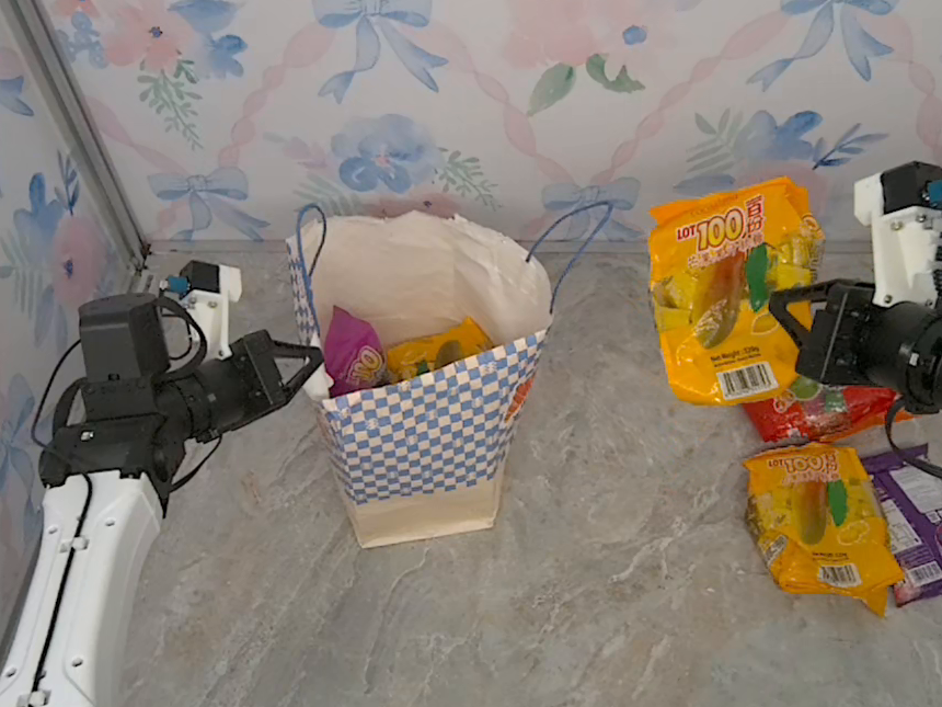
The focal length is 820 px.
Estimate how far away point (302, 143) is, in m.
1.135
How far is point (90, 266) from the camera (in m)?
1.154
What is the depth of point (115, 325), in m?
0.586
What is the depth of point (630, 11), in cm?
98.2
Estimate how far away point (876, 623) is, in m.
0.879
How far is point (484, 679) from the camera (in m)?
0.845
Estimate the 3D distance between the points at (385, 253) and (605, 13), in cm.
39.6
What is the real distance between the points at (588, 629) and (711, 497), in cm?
22.3
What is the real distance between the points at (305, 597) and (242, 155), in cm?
60.9
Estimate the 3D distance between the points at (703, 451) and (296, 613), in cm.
51.9
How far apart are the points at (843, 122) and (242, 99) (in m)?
0.809
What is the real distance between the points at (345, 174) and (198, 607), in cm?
61.0
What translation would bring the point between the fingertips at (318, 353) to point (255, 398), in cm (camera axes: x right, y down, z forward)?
-3.4, 3.5, -9.5
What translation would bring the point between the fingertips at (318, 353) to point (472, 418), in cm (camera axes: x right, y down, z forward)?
14.8, 6.4, 2.4
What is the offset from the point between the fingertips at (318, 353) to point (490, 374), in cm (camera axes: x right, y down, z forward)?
16.5, 2.0, 0.5
